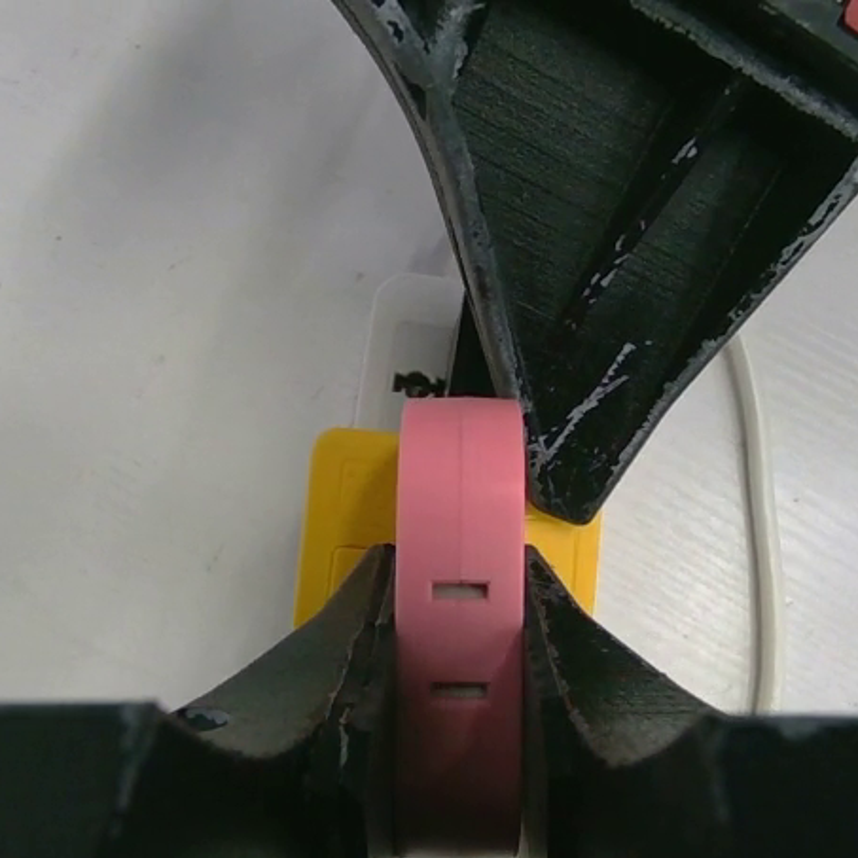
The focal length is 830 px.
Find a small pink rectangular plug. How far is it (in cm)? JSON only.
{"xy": [461, 474], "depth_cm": 11.2}
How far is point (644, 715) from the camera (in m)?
0.074
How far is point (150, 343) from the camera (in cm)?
25.7
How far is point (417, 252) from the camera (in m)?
0.268
